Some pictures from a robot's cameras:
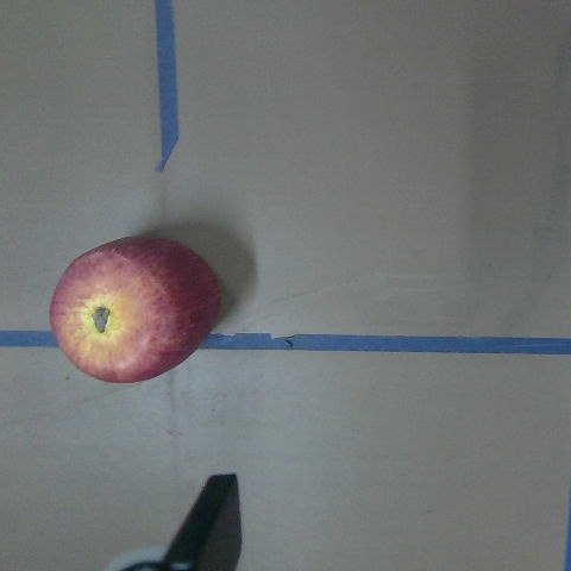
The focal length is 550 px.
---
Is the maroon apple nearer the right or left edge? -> left
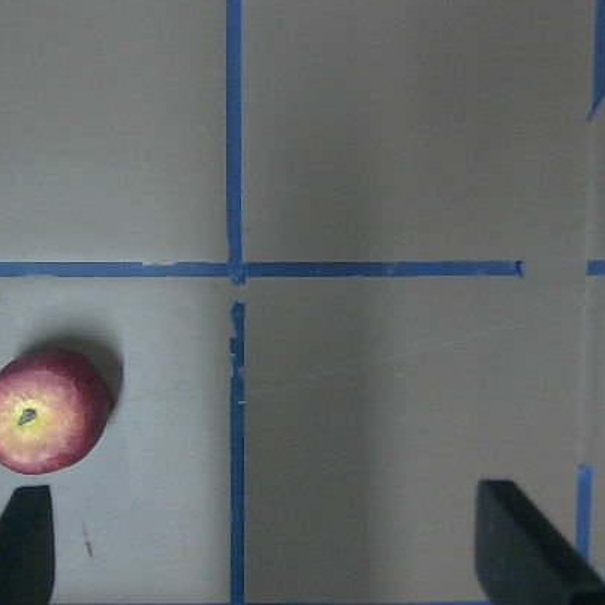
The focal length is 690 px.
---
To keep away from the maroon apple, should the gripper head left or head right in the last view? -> right
